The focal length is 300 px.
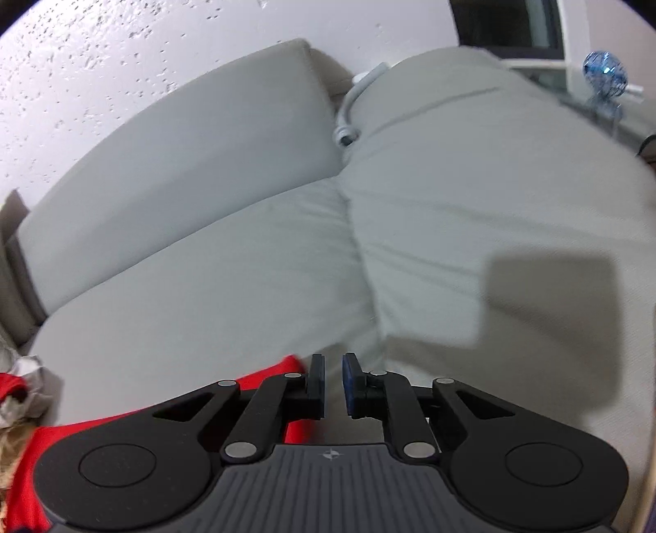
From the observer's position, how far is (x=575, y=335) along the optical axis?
0.132m

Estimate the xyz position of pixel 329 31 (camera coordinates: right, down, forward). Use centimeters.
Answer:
(0.1, -49.8, 45.7)

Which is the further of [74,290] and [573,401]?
[74,290]

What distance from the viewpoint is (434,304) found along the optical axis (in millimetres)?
216

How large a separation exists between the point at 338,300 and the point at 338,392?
99 mm

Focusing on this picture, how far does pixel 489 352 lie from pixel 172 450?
17.8 centimetres

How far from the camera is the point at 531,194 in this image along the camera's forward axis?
0.192m

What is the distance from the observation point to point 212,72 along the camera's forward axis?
1.436ft

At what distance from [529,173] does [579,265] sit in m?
0.098

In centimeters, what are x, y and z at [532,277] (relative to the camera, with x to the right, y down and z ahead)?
(13.2, -0.2, 16.6)

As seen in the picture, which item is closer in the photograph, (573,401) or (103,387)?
(573,401)

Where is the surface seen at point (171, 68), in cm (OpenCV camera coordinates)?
(-31.9, -43.2, 44.4)

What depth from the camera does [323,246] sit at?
36.6 cm

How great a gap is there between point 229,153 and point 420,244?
0.404 metres

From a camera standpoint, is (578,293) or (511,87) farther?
(511,87)

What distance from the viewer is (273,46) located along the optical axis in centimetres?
43.6

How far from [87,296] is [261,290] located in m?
0.512

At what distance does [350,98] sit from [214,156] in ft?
0.891

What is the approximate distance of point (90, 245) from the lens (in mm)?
558

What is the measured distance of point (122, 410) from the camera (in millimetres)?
276

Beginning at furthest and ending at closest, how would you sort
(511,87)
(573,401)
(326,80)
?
1. (326,80)
2. (511,87)
3. (573,401)

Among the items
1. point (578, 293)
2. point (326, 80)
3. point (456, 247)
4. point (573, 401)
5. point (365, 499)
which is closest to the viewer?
point (365, 499)

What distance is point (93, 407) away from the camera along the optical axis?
11.44 inches
